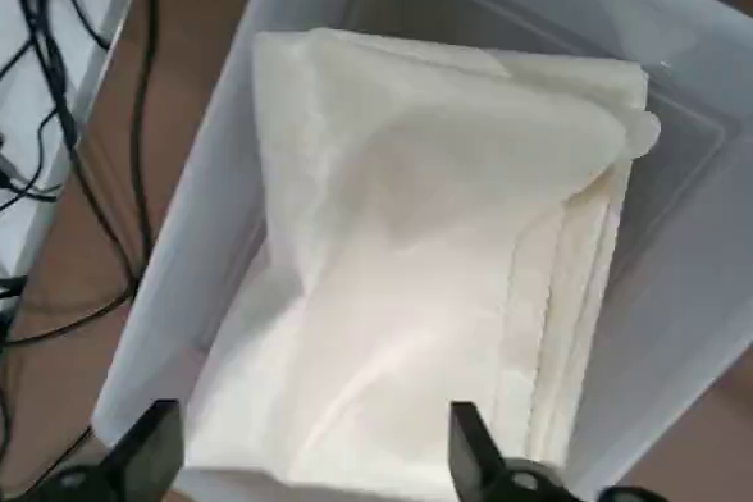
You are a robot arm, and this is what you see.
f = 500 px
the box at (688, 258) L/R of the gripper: right
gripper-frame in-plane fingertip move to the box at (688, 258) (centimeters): 18 to the right and 4 up
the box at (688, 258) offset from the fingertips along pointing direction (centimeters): 10
